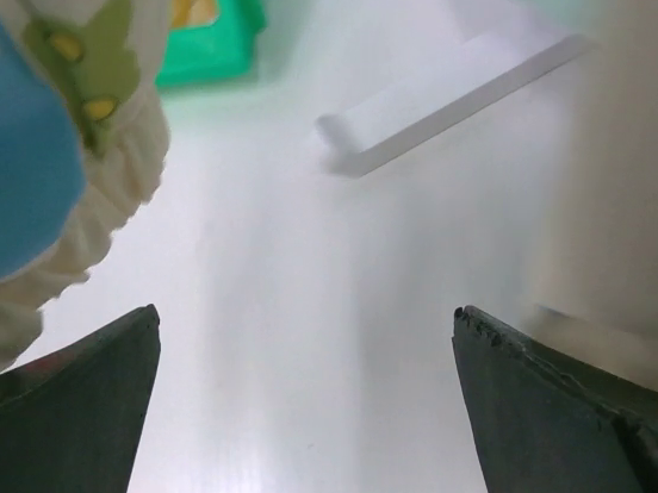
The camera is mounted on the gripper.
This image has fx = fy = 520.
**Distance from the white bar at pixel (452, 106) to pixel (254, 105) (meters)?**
0.121 meters

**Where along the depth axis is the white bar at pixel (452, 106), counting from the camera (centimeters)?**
27.5 centimeters

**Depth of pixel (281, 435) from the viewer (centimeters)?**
24.1 centimeters

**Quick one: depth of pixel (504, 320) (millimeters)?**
239 millimeters

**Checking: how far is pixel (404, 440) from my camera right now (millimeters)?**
229 millimeters

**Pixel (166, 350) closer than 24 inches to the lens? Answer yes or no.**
yes

